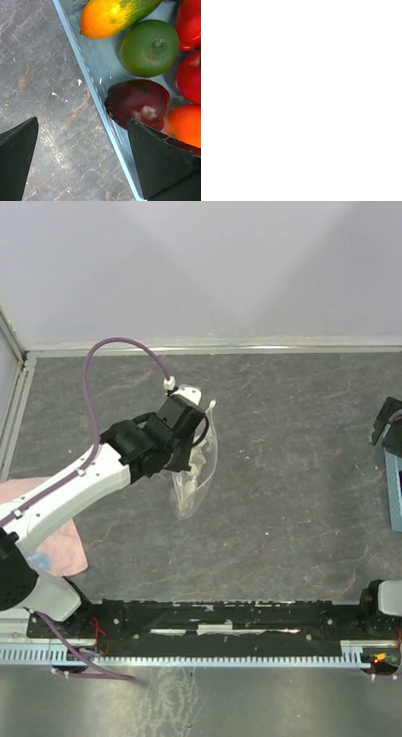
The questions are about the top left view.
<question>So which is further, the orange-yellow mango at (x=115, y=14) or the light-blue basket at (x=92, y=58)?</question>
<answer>My answer is the light-blue basket.</answer>
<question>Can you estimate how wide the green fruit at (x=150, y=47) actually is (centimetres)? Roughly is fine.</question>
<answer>Somewhere near 7cm.</answer>
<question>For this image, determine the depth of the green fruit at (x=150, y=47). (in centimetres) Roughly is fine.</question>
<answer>Looks like 20cm.</answer>
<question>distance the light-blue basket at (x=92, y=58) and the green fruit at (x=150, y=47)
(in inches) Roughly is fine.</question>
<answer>My estimate is 4in.</answer>
